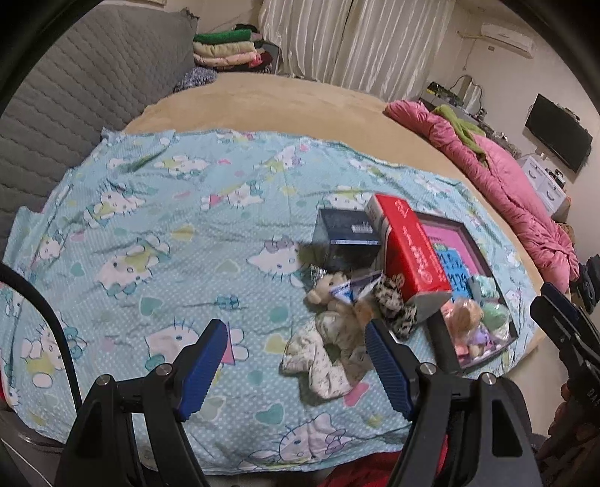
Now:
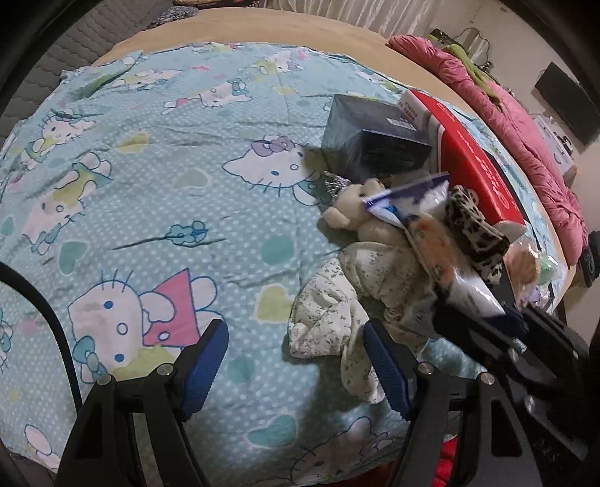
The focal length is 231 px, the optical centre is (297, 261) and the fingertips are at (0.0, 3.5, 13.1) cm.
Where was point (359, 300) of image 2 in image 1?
[324, 345]
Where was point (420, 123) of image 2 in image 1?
[377, 225]
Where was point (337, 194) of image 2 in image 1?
[316, 282]
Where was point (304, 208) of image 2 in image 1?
[295, 290]
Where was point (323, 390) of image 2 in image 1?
[300, 392]
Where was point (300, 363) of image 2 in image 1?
[288, 376]
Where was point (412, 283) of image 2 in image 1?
[355, 335]
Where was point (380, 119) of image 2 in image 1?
[345, 229]
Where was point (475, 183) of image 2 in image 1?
[406, 268]
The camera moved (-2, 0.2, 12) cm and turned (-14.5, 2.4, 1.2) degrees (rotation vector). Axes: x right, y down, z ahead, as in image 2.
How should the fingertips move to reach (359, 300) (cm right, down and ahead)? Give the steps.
In image 1: (324, 345)
Lens distortion: small
Without the rotation = (324, 345) rotated by (14.5, -2.4, -1.2) degrees = (314, 283)
Disparity in x = 314 − 359 = -45 px
Pixels from centre = 314 − 297 = 17 px
Depth = (focal length × move right − pixels from centre × move ahead) ÷ disparity = (231 × (-2) − 17 × 12) ÷ (-45) = (-462 − 204) ÷ (-45) = -666 ÷ (-45) = 14.8 cm
Right of the camera ≈ 4.1 cm
Down from the camera ≈ 2.6 cm
From the fingertips = (right, down, depth) − fingertips = (4.1, 2.6, 14.8) − (0.0, 3.5, 13.1) = (4.1, -0.9, 1.7) cm
Would the fingertips close on that exact spot? no
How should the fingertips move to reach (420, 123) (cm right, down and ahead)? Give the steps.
In image 1: (377, 225)
Lens distortion: too large to triangulate
Estimated depth ≈ 16.6 cm
Right of the camera ≈ 11.6 cm
Down from the camera ≈ -13.1 cm
From the fingertips = (right, down, depth) − fingertips = (11.6, -13.1, 16.6) − (0.0, 3.5, 13.1) = (11.6, -16.6, 3.5) cm
Would the fingertips close on that exact spot? no
